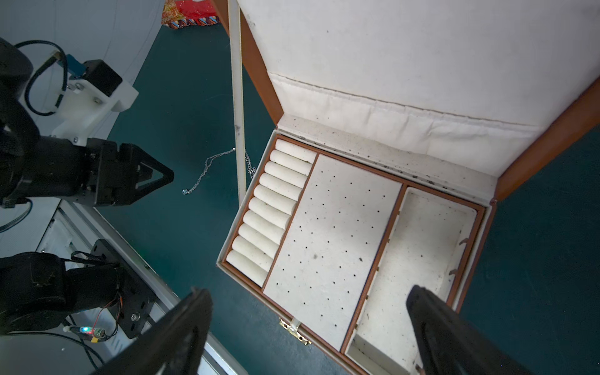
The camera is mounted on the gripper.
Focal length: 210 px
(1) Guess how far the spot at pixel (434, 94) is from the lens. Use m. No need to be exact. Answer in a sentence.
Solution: The spot at pixel (434, 94) lies at roughly 0.15 m from the camera.
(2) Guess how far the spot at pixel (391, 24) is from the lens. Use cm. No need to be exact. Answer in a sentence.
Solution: The camera sees the spot at pixel (391, 24) at a depth of 13 cm.
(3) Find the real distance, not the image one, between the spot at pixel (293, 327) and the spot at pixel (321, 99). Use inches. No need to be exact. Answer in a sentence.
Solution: Measured in 3D, the distance from the spot at pixel (293, 327) to the spot at pixel (321, 99) is 8 in.
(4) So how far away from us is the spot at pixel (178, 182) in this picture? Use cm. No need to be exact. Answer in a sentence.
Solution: Relative to the camera, the spot at pixel (178, 182) sits at a depth of 39 cm.
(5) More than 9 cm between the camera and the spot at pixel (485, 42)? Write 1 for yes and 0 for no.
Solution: 1
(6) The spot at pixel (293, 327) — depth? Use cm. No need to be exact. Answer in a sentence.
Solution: In camera coordinates, the spot at pixel (293, 327) has a depth of 20 cm.
